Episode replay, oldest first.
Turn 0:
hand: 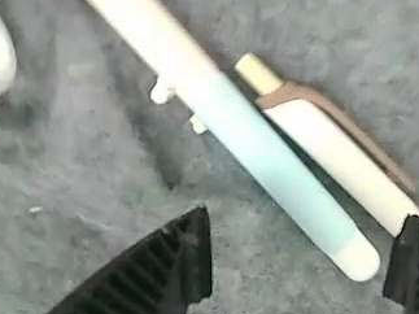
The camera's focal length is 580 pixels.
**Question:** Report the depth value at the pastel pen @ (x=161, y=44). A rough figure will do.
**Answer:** About 15 cm.

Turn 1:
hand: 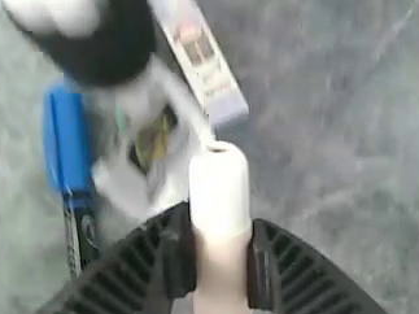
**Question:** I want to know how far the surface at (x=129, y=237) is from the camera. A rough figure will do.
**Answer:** About 12 cm.

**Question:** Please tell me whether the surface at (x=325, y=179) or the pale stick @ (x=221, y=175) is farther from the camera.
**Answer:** The surface at (x=325, y=179).

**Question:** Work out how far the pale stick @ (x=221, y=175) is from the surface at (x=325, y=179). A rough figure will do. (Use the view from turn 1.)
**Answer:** About 12 cm.

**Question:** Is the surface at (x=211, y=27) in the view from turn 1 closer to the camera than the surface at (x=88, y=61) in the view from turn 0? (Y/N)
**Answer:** N.

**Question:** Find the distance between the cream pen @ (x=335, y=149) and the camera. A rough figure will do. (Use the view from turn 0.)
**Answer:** About 16 cm.

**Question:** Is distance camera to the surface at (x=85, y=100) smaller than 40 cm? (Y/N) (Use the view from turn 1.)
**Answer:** Y.

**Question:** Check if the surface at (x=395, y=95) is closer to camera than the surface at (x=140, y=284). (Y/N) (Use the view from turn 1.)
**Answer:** N.

